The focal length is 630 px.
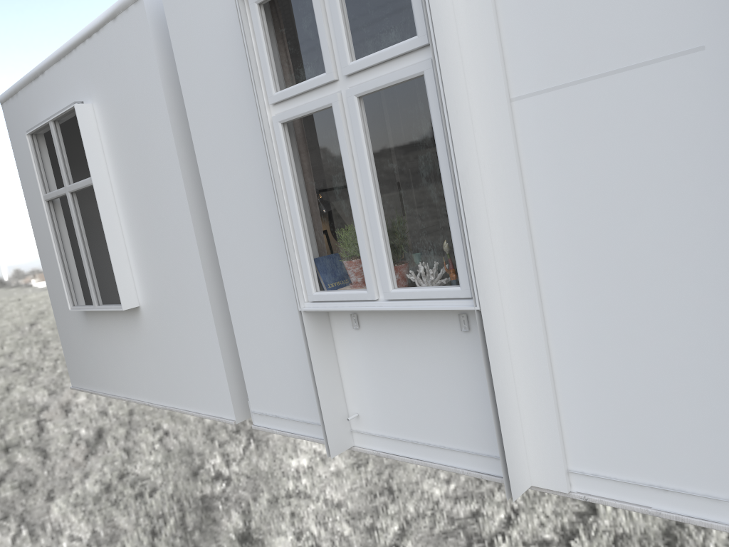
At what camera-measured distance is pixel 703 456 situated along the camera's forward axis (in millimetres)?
2129

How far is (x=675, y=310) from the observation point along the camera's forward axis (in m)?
2.09

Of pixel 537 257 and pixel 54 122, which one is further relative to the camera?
pixel 54 122

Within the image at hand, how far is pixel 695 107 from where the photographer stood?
75.5 inches

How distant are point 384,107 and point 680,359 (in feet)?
4.79

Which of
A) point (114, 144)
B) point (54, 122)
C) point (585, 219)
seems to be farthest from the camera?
point (54, 122)

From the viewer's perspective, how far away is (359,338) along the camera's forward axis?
317 cm

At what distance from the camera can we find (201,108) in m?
3.67

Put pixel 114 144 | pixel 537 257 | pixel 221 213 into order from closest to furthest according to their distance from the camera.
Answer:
pixel 537 257 → pixel 221 213 → pixel 114 144

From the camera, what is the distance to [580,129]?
2175 millimetres

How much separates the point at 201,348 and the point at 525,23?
300 cm

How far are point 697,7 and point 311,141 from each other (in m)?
1.64

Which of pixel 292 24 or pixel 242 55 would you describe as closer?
pixel 292 24

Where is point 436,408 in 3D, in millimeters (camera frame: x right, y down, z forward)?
(331, 634, 2918)

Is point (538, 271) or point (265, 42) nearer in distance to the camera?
point (538, 271)

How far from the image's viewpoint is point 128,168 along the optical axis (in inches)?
174

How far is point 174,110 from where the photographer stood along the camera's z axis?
396 cm

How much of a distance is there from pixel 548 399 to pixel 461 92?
1229 millimetres

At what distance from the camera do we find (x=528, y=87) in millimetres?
2272

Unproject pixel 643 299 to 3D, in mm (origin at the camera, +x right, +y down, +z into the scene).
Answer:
(952, 96, 2151)

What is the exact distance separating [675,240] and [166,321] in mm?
3506

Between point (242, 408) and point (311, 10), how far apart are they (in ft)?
8.48

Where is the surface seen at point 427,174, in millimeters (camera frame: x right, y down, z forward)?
(251, -388, 2520)
